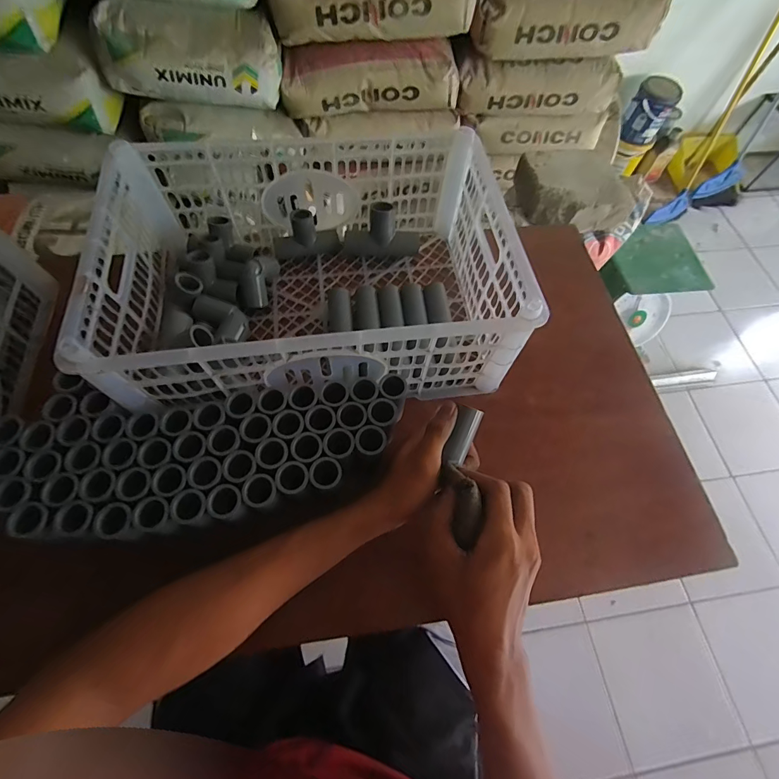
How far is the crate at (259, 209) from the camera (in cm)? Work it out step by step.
Opposite edges: (57, 336), (549, 317)
True span ≈ 55.0 cm
Apparent span = √((549 - 57)² + (336 - 317)²) = 492 px
Focal length ≈ 390 px
Distance = focal length × true span / apparent span = 390 × 55.0 / 492 = 43.6 cm
